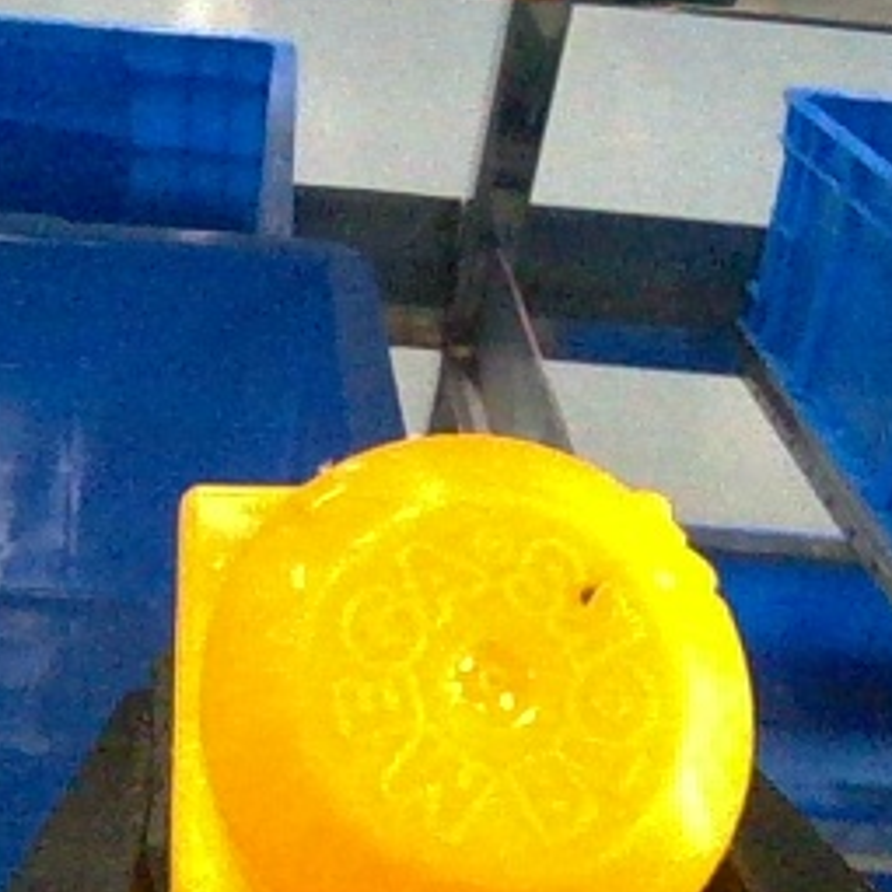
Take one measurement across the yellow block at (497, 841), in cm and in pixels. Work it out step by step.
True size ~ 2.9 cm
Edge pixels: (171, 834), (720, 847)
Apparent size = sqrt((720 - 171)**2 + (847 - 834)**2) = 549 px
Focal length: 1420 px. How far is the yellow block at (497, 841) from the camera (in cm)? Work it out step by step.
Depth = focal length * true size / apparent size = 1420 * 2.9 / 549 = 7.5 cm
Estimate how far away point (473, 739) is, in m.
0.066
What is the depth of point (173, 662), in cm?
8.6
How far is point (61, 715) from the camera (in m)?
0.549
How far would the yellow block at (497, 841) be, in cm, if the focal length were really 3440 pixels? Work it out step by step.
Depth = focal length * true size / apparent size = 3440 * 2.9 / 549 = 18.2 cm
